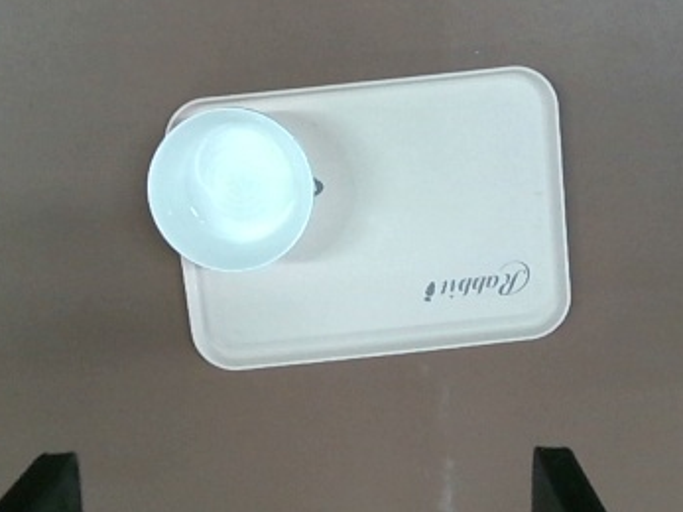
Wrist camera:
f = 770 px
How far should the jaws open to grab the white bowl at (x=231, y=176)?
Approximately 11.9 centimeters

